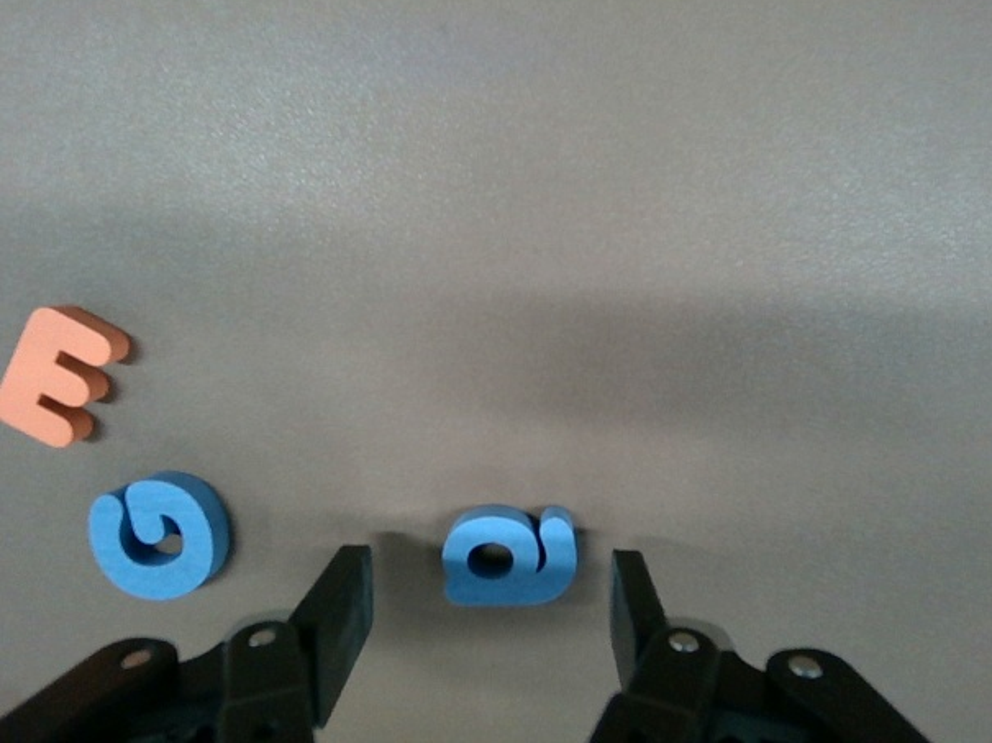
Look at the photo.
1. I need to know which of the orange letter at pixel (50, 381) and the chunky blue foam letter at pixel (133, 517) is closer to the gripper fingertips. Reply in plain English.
It's the chunky blue foam letter that's closer.
